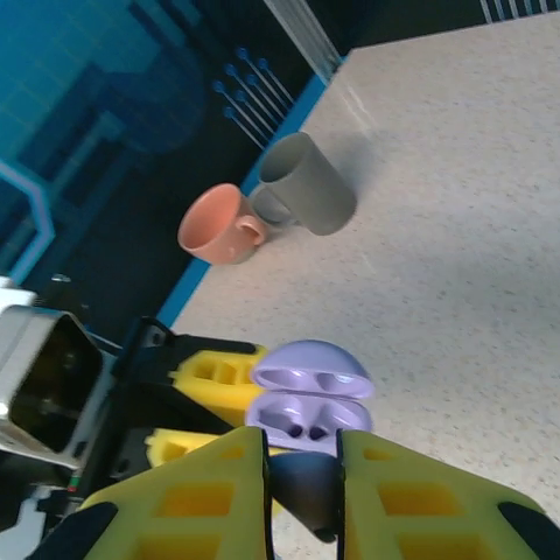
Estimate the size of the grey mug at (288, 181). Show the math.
True size ≈ 13.0 cm
Edge pixels: (266, 153), (329, 234)
Size in pixels = √((329 − 266)² + (234 − 153)²) = 103 px
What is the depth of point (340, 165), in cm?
66.9
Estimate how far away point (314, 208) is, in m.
0.561
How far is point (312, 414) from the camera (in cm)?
17.3
